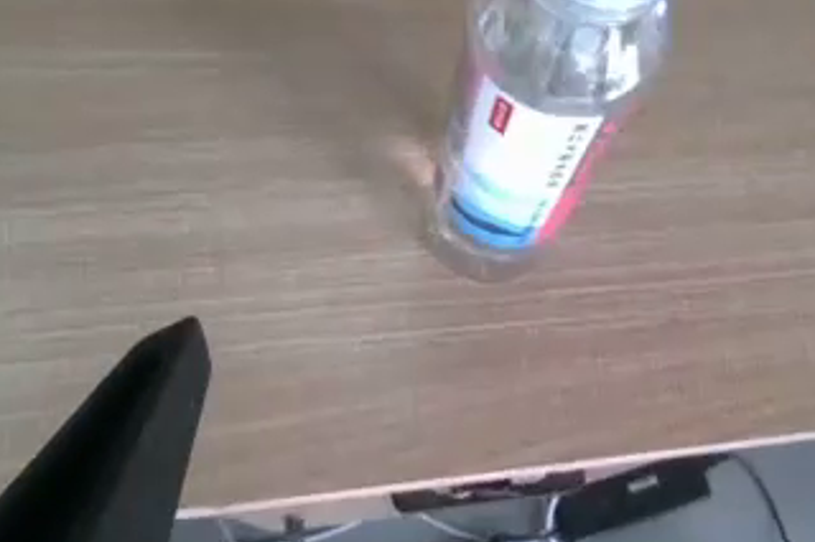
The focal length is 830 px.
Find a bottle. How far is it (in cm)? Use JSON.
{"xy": [569, 6], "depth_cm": 24.1}
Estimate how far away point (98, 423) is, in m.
0.099
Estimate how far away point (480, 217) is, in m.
0.333
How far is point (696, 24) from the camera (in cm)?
43.0
